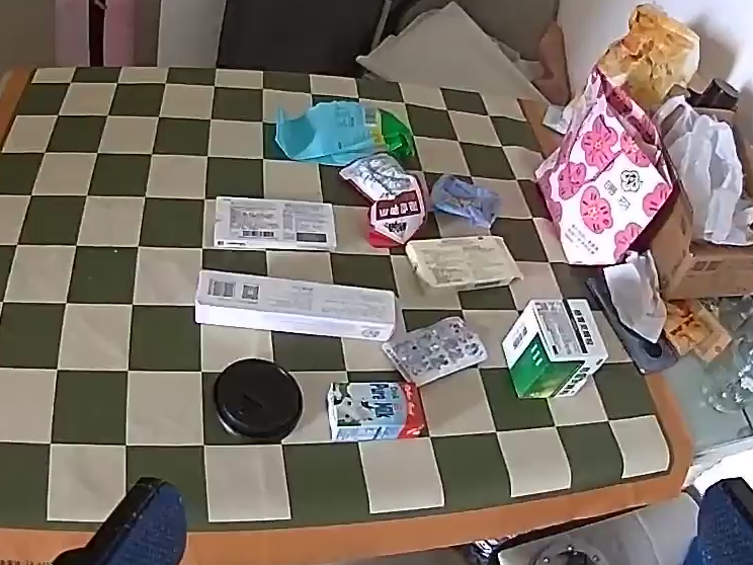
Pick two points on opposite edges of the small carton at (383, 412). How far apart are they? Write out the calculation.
Actual span ≈ 9.3 cm
Edges: (328, 412), (423, 412)
Span in pixels = 423 - 328 = 95 px
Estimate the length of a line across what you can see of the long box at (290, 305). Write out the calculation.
Actual span ≈ 21.2 cm
Edges: (196, 295), (398, 318)
Span in pixels = √((398 - 196)² + (318 - 295)²) = 203 px
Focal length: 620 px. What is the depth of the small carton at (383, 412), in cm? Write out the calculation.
Depth = focal length × actual span / span in pixels = 620 × 9.3 / 95 = 60.7 cm
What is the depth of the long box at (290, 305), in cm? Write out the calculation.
Depth = focal length × actual span / span in pixels = 620 × 21.2 / 203 = 64.7 cm
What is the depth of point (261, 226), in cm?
71.0
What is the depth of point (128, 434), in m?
0.51
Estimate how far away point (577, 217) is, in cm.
82.9
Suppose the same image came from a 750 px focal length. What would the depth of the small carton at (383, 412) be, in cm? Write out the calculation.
Depth = focal length × actual span / span in pixels = 750 × 9.3 / 95 = 73.4 cm
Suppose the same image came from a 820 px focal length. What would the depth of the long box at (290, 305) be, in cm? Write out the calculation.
Depth = focal length × actual span / span in pixels = 820 × 21.2 / 203 = 85.6 cm
